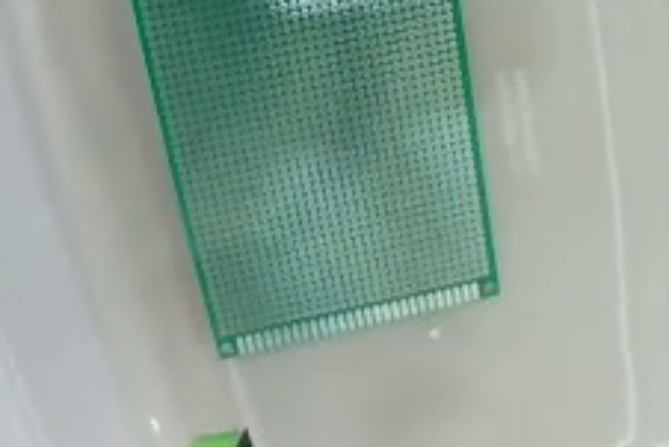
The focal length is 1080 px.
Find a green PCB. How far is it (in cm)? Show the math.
Position in the image: (297, 13)
Edges: (162, 142), (470, 80)
Size in the image = sqrt((470 - 162)^2 + (142 - 80)^2) = 314 px
Actual size: about 8.1 cm
Depth = focal length * actual size / size in the image = 1080 * 8.1 / 314 = 27.9 cm
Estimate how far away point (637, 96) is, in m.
0.295
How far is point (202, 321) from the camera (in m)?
0.285
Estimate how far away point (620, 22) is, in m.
0.287
